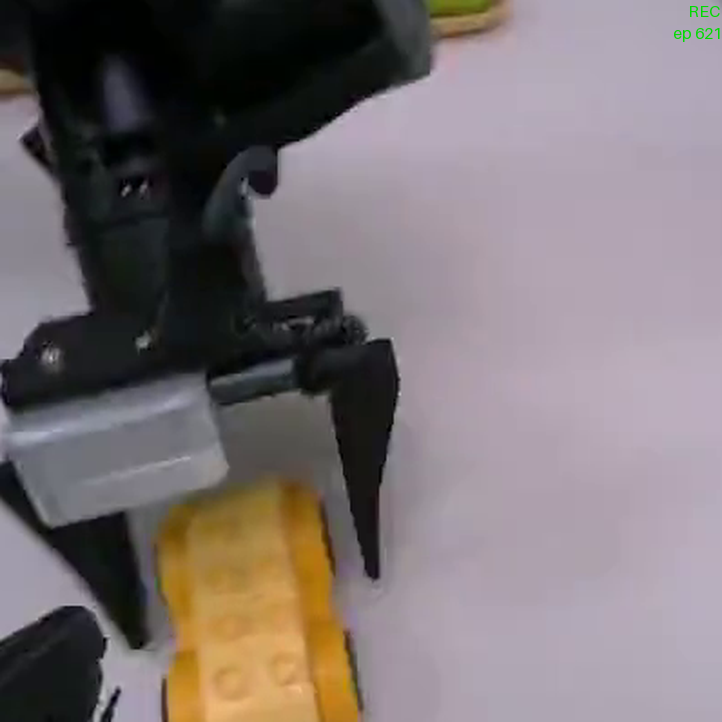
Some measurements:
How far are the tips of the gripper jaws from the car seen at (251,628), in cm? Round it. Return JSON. {"result_cm": 14}
